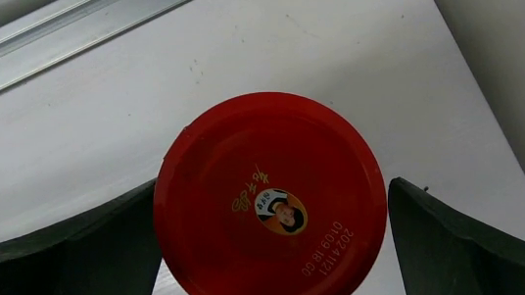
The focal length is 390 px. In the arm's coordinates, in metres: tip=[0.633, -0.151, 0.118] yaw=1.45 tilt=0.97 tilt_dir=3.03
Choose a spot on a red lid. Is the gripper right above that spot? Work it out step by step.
Red lid: pixel (271, 192)
Where the gripper would land: (279, 185)
Gap right in the image ≈ 0.000 m
Gap up in the image ≈ -0.001 m
Image right, in the arm's axes = (cos(yaw), sin(yaw)) = (cos(1.45), sin(1.45)) = (0.121, 0.993)
Image up, in the arm's axes = (-sin(yaw), cos(yaw)) = (-0.993, 0.121)
Move = gap right * image right + gap up * image up = 0.000 * (0.121, 0.993) + (-0.001) * (-0.993, 0.121) = (0.001, 0.000) m
Goal = tip + move = (0.633, -0.151) + (0.001, 0.000) = (0.634, -0.151) m
Distance to move = sqrt(0.001^2 + 0.000^2) = 0.001 m
Lined up (within 0.02 m)? 0.001 < 0.02, so yes
